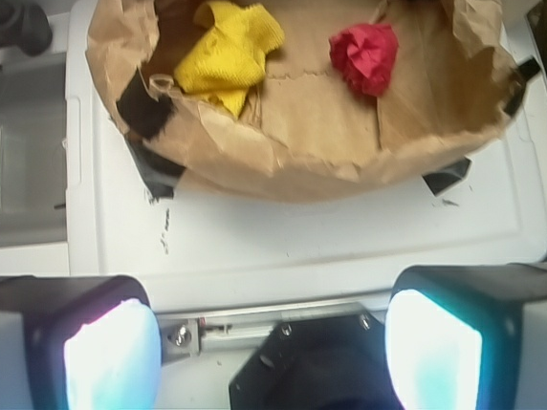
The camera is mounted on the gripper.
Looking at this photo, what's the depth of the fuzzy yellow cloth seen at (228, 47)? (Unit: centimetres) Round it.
24cm.
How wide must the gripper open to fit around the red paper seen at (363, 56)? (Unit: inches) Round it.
2in.
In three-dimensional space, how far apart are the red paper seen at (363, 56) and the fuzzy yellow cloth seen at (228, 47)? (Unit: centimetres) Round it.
10cm.
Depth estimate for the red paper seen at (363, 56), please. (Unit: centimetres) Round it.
23cm.
